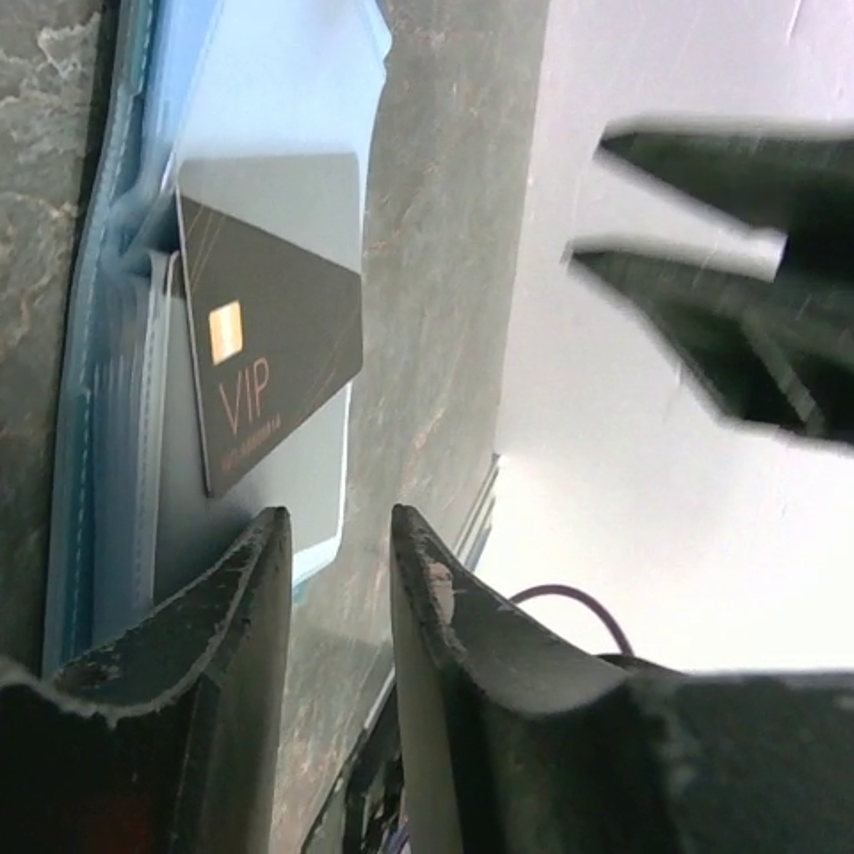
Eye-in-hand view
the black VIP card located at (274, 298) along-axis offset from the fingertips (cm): 3.1
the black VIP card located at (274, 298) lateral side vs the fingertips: left
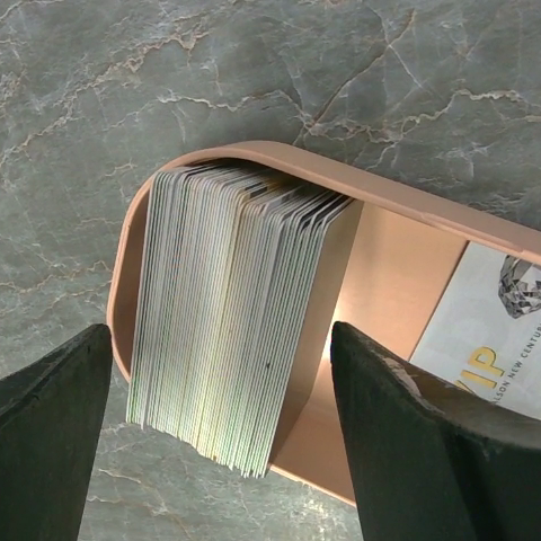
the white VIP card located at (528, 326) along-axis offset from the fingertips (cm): 0.8
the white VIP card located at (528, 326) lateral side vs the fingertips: right
